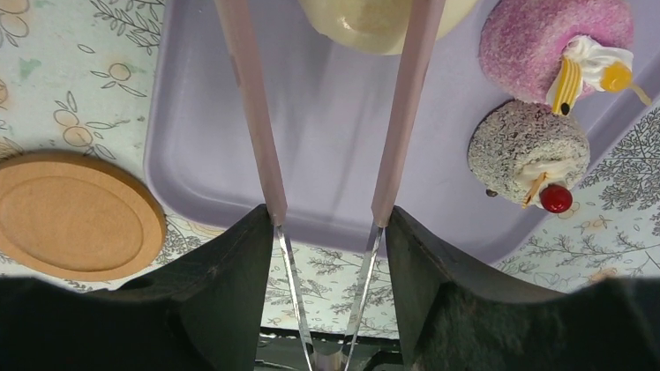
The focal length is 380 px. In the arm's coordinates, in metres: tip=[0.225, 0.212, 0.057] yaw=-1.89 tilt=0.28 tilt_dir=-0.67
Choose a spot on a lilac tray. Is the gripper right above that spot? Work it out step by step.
Lilac tray: at (328, 82)
Spot straight below the gripper: (319, 142)
Offset right in the image ≈ 0.005 m
Offset up in the image ≈ 0.031 m
Image right, in the arm's axes = (cos(yaw), sin(yaw)) = (cos(-1.89), sin(-1.89)) = (-0.314, -0.949)
Image up, in the arm's axes = (-sin(yaw), cos(yaw)) = (0.949, -0.314)
Move = offset right × image right + offset up × image up = 0.005 × (-0.314, -0.949) + 0.031 × (0.949, -0.314) = (0.028, -0.014) m
Goal = tip + move = (0.225, 0.212) + (0.028, -0.014) = (0.253, 0.198) m
Length of the move = √(0.028² + (-0.014)²) = 0.031 m
Lined up (within 0.02 m)? 0.031 ≥ 0.02, so no
